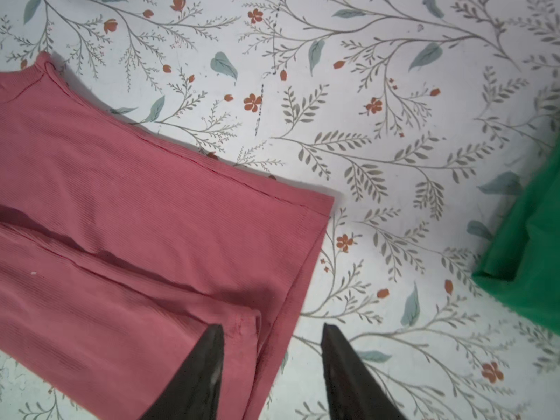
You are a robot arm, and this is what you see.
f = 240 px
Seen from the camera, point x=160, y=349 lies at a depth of 202 mm.
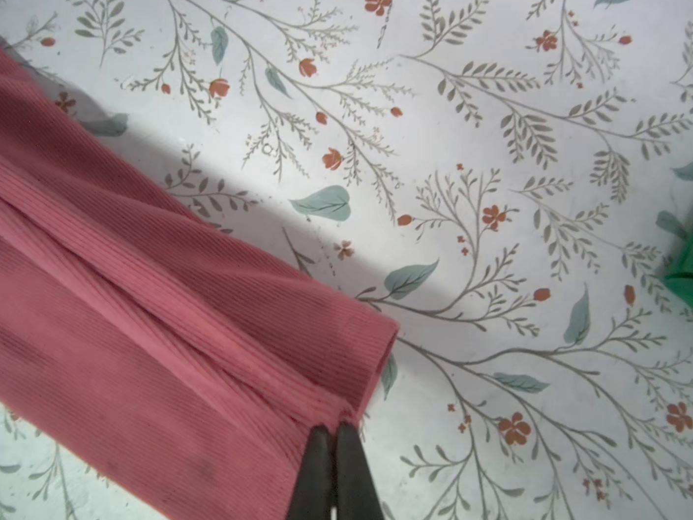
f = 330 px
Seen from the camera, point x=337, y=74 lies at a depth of 196 mm.
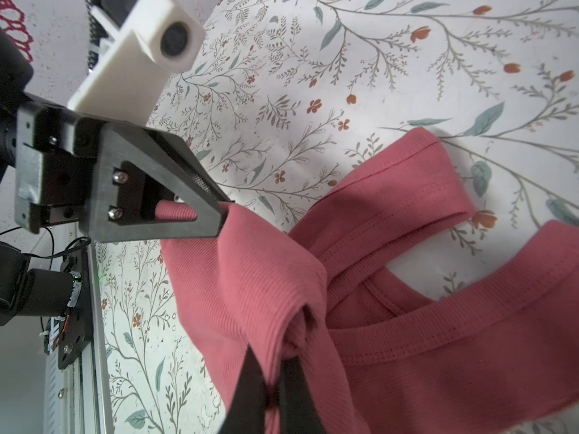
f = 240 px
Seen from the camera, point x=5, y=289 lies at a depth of 282 mm.
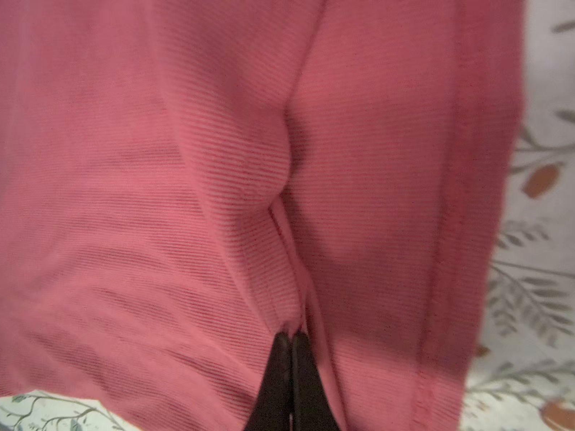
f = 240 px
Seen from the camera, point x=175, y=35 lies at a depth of 70 mm.
